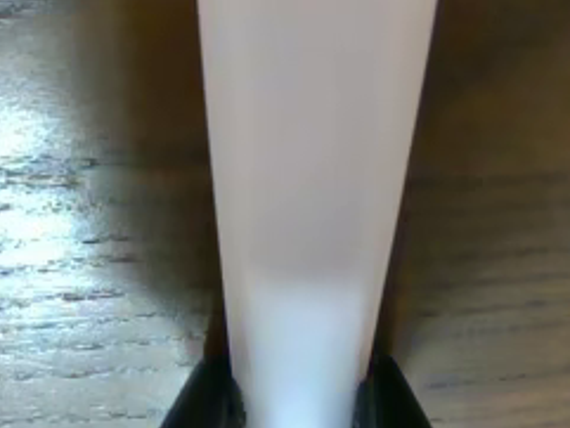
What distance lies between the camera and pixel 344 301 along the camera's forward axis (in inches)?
3.45

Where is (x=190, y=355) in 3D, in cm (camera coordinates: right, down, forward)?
(-1.2, 1.7, 9.8)

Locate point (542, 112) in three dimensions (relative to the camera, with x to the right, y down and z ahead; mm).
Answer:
(27, -11, 80)

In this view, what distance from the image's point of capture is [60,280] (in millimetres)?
92

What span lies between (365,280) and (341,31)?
0.094 ft

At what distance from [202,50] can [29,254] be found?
0.033 m

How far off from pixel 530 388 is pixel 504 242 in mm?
23

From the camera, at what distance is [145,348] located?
9.7cm

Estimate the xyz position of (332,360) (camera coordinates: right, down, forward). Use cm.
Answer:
(0.6, 1.7, 9.1)

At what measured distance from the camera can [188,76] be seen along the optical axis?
0.078 meters

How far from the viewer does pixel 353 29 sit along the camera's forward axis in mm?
73

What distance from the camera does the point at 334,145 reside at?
0.258ft

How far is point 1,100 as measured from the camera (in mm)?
79

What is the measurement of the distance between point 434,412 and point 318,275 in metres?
0.030

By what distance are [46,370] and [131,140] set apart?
0.114ft

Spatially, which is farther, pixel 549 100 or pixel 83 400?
pixel 83 400

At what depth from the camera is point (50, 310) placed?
9.4 centimetres

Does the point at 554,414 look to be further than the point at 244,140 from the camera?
Yes

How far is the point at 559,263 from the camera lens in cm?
9.0
